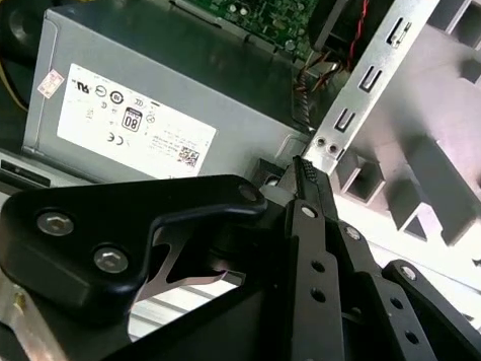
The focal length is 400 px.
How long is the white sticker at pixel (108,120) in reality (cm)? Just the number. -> 7.6
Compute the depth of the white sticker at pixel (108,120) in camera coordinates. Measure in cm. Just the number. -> 21.0
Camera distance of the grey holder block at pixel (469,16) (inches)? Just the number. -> 11.7
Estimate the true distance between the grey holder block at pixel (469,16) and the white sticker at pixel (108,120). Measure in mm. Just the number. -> 267
